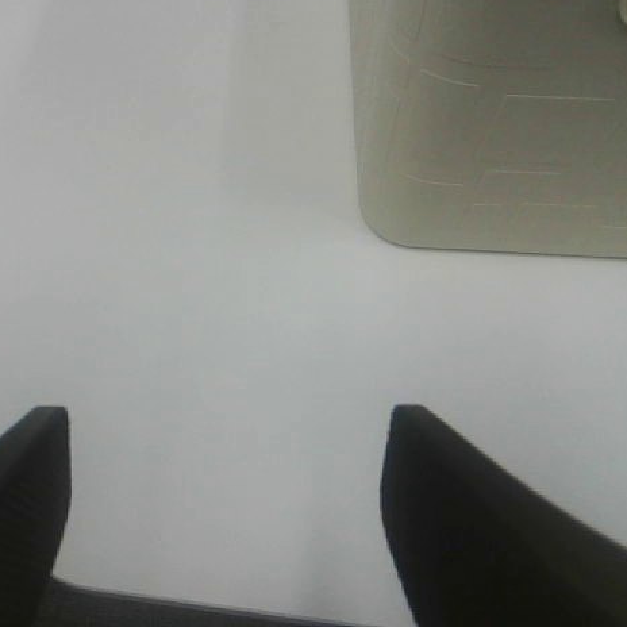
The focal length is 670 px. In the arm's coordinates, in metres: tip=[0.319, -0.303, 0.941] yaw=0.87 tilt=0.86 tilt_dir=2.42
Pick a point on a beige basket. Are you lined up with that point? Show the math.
Beige basket: at (503, 114)
Going straight down, the gripper lands at: (202, 572)
Offset right in the picture ≈ 0.133 m
Offset up in the picture ≈ 0.182 m
Picture right, in the arm's axes = (cos(yaw), sin(yaw)) = (cos(0.87), sin(0.87)) = (0.645, 0.764)
Picture up, in the arm's axes = (-sin(yaw), cos(yaw)) = (-0.764, 0.645)
Move = offset right × picture right + offset up × picture up = 0.133 × (0.645, 0.764) + 0.182 × (-0.764, 0.645) = (-0.053, 0.219) m
Goal = tip + move = (0.319, -0.303) + (-0.053, 0.219) = (0.266, -0.084) m
Length of the move = √((-0.053)² + 0.219²) = 0.225 m
Lined up (within 0.02 m)? 0.225 ≥ 0.02, so no
